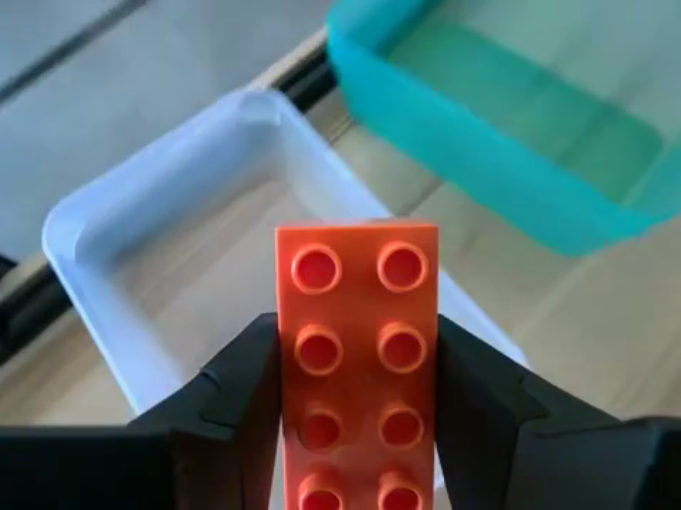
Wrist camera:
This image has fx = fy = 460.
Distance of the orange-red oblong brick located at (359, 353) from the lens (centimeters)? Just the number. 8.8
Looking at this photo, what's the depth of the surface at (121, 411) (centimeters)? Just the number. 22.8
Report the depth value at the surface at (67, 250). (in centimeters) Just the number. 20.3
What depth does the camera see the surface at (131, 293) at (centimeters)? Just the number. 24.9
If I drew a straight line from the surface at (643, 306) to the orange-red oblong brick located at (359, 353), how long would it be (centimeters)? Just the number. 21.5
